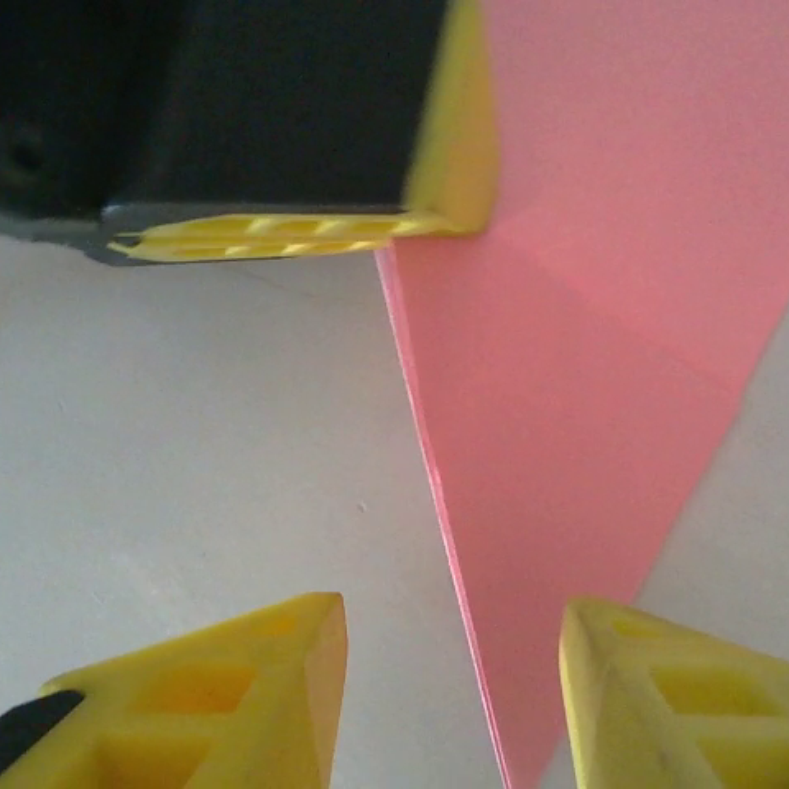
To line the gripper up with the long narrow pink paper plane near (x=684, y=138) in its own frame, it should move 5.6 cm right and 5.8 cm up.
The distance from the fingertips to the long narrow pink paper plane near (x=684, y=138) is 12.7 cm.
